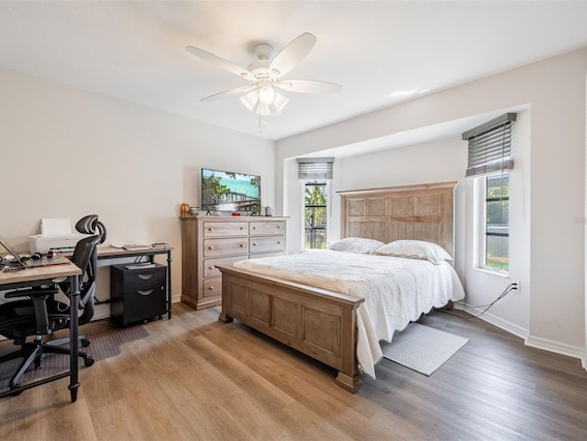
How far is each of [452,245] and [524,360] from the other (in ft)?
5.28

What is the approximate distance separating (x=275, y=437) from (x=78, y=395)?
1417mm

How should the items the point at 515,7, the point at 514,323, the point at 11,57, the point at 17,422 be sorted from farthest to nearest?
the point at 514,323 > the point at 11,57 > the point at 515,7 > the point at 17,422

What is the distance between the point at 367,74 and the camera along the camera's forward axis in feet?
9.55

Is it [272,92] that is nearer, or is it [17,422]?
[17,422]

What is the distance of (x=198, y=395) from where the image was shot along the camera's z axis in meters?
1.93

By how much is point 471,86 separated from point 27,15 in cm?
407

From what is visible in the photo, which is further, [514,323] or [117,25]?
[514,323]

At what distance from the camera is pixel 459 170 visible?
396 cm

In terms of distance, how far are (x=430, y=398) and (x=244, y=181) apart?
3.75 m

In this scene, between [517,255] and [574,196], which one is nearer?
[574,196]

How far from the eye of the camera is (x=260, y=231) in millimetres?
4532

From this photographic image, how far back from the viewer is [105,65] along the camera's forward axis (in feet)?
8.76

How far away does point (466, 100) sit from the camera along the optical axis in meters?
3.20

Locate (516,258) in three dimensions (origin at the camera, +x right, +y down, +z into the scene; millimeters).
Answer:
(2411, 411, 3194)

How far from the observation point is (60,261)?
7.04 ft

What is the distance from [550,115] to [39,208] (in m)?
5.15

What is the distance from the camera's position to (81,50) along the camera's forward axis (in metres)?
2.41

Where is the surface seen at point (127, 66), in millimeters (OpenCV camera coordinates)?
(-1645, -1517, 2694)

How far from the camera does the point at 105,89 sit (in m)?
3.18

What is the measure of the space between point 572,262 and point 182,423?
3374 millimetres

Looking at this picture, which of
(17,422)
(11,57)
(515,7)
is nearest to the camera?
(17,422)

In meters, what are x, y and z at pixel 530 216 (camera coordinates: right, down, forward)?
(2.27, -0.03, 2.83)
